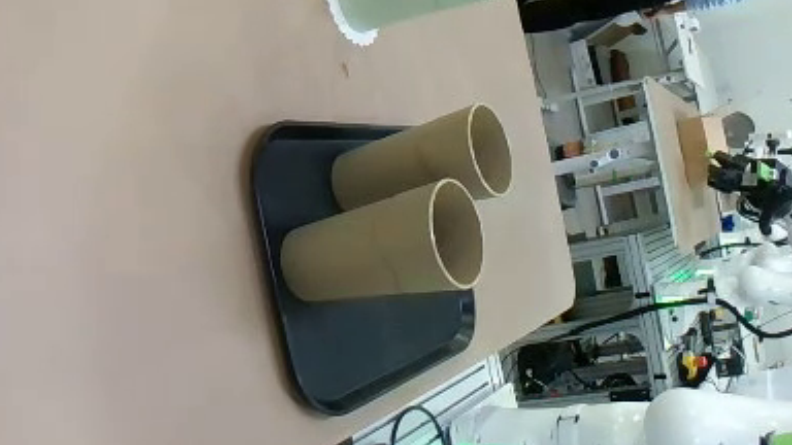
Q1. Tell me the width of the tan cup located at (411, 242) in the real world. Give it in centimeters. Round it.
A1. 8 centimeters

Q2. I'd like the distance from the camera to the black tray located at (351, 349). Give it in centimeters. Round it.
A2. 68 centimeters

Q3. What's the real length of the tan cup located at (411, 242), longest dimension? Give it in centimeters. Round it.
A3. 17 centimeters

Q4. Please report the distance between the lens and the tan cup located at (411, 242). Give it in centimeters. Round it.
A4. 55 centimeters

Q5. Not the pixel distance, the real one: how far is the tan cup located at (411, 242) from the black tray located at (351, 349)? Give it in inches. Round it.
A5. 7 inches

